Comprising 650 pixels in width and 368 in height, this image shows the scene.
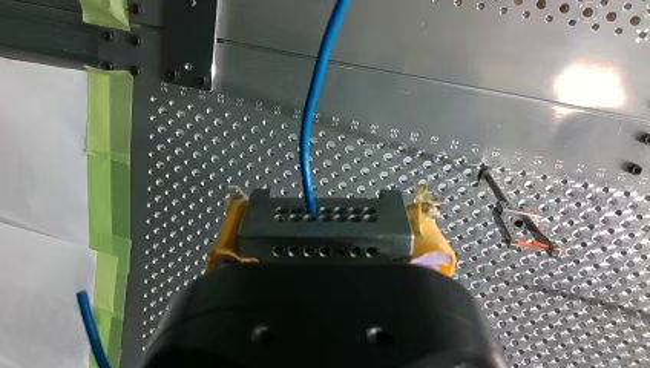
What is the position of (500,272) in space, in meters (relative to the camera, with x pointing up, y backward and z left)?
(-0.088, -0.492, -0.189)

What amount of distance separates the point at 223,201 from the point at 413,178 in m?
0.21

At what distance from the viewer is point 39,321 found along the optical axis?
0.61 meters

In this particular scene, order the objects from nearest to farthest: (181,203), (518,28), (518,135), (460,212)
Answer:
(518,28)
(518,135)
(460,212)
(181,203)

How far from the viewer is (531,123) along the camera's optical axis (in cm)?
43.5

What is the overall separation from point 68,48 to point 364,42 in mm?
310

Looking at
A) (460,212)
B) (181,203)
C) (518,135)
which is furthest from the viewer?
(181,203)

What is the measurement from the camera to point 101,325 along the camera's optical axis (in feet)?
1.94

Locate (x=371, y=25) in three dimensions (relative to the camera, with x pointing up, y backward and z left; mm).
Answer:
(152, -427, -45)

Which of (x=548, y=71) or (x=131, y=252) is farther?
(x=131, y=252)

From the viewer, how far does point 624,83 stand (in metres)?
0.41

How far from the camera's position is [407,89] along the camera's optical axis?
0.44 m

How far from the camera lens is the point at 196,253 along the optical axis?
0.54m

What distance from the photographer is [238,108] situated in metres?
0.47

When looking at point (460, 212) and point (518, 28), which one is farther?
point (460, 212)

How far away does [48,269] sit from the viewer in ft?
1.89

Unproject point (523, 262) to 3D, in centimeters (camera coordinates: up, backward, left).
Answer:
(-7.7, -48.4, -21.0)

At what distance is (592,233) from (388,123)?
232 millimetres

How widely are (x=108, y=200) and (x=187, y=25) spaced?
0.731ft

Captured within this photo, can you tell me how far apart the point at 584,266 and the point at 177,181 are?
44.1 centimetres

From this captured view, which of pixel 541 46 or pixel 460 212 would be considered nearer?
pixel 541 46

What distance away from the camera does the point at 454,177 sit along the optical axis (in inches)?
18.23

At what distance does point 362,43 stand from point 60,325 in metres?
0.53
